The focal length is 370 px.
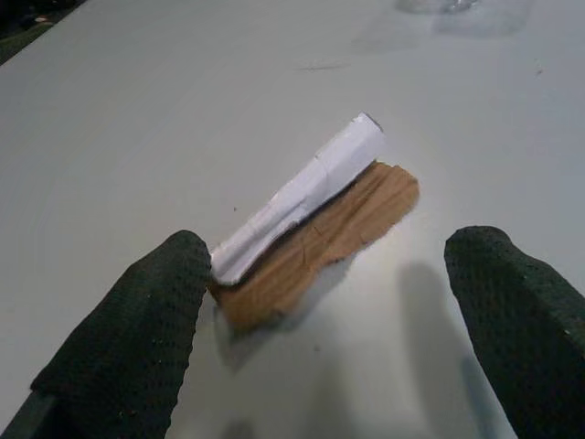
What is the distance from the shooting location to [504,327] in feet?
0.238

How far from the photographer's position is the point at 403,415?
0.112 meters

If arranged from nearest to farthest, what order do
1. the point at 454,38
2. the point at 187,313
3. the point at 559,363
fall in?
the point at 559,363
the point at 187,313
the point at 454,38

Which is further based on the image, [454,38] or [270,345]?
[454,38]

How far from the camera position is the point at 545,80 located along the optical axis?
0.202 m

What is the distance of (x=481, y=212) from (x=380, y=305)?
0.059m

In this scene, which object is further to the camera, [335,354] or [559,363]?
[335,354]

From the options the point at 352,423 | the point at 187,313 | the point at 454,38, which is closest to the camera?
the point at 187,313

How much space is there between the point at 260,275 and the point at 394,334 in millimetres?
54

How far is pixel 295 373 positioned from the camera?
0.420ft

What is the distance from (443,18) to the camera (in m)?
0.272

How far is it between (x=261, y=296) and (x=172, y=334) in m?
0.067

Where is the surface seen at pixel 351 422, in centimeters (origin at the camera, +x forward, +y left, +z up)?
(11.4, -1.8, -6.4)

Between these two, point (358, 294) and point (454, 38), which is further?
point (454, 38)

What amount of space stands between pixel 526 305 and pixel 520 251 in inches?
0.64

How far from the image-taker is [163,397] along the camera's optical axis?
2.76 inches

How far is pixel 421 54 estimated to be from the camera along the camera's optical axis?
0.818 feet

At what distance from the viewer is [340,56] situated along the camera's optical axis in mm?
274

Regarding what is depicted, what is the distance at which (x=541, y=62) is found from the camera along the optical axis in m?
0.213

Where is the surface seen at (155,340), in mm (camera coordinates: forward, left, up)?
(68, 26, -23)

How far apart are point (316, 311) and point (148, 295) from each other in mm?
84

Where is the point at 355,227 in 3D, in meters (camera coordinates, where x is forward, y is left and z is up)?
(0.156, -0.025, -0.004)
